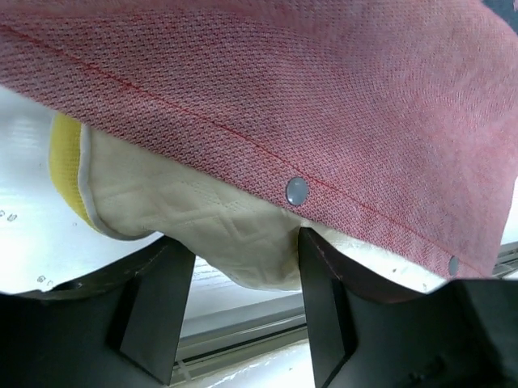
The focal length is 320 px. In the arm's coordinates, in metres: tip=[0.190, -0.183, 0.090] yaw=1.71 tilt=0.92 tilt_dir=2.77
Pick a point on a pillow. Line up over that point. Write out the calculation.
Pillow: at (235, 234)
Where the gripper would land: (246, 232)
Offset right in the picture ≈ -0.018 m
Offset up in the picture ≈ 0.004 m
Picture right, in the arm's axes = (cos(yaw), sin(yaw)) = (cos(1.71), sin(1.71)) = (-0.139, 0.990)
Picture up, in the arm's axes = (-sin(yaw), cos(yaw)) = (-0.990, -0.139)
Move = offset right × picture right + offset up × picture up = -0.018 × (-0.139, 0.990) + 0.004 × (-0.990, -0.139) = (-0.001, -0.018) m
Target = tip + move = (0.190, -0.183) + (-0.001, -0.018) = (0.189, -0.201) m
Length of the move = √((-0.001)² + (-0.018)²) = 0.018 m
Lined up before moving (within 0.02 m)? 0.018 < 0.02, so yes
